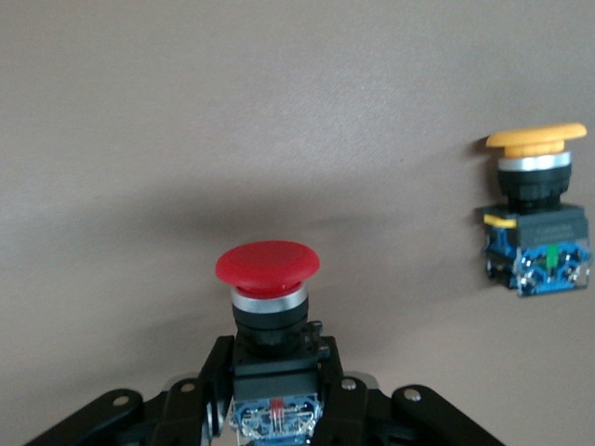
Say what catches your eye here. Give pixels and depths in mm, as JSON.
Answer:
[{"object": "yellow-orange cap", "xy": [535, 138], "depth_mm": 152}]

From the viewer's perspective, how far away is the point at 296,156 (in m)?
0.180

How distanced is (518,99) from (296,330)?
0.517 feet

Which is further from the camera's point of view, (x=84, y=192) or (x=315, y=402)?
(x=84, y=192)

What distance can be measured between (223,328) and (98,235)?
3.16 inches

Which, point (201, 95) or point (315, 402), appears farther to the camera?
point (201, 95)

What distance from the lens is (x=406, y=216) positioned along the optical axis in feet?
0.611

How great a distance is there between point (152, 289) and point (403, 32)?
18.0 centimetres

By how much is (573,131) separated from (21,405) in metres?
0.303

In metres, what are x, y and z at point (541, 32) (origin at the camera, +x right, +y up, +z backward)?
(0.118, 0.094, -0.174)

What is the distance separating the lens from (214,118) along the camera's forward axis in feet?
0.577

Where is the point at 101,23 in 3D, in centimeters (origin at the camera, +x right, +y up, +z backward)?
(-9.3, 9.4, -16.7)

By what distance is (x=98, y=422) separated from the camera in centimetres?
9.8

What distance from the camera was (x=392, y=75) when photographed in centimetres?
17.5

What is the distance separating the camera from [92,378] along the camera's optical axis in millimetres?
193

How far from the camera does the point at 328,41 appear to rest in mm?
172

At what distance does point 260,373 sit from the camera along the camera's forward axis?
0.130m

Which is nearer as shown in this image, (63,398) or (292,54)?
(292,54)
